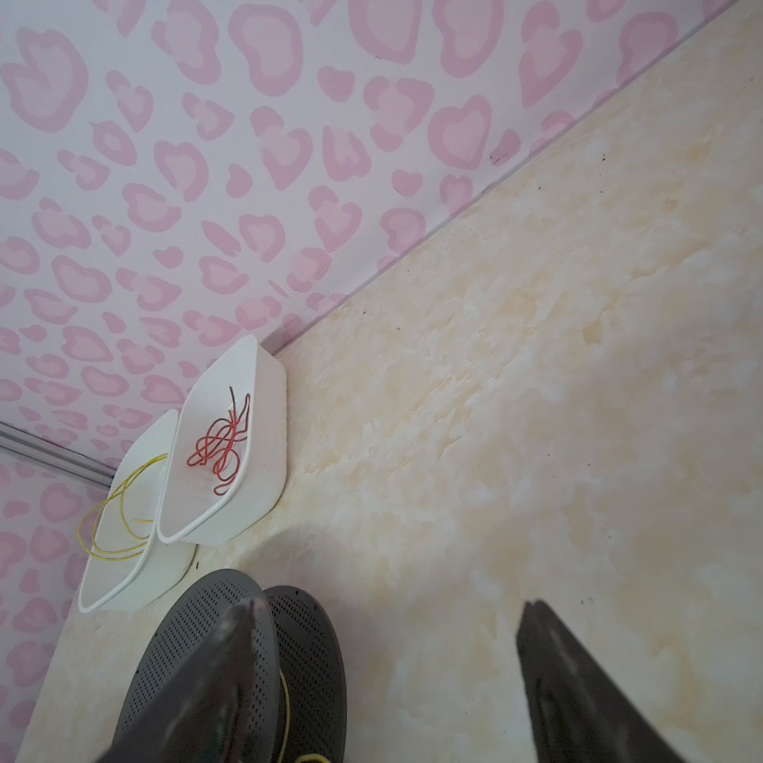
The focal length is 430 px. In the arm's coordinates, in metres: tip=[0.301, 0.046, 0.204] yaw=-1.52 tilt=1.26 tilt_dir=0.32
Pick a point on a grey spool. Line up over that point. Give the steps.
Grey spool: at (224, 586)
Where the gripper would land: (635, 700)
Gap right in the image ≈ -0.267 m
Gap up in the image ≈ 0.084 m
Image right, in the arm's axes = (cos(yaw), sin(yaw)) = (cos(-1.52), sin(-1.52)) = (0.051, -0.999)
Image up, in the arm's axes = (-sin(yaw), cos(yaw)) = (0.999, 0.051)
Move = gap right · image right + gap up · image up = -0.267 · (0.051, -0.999) + 0.084 · (0.999, 0.051) = (0.070, 0.271) m
New position = tip + move = (0.301, 0.046) + (0.070, 0.271) = (0.371, 0.317) m
Length of the move = √(0.070² + 0.271²) = 0.280 m
Lined up before moving (within 0.02 m)? 0.280 ≥ 0.02, so no
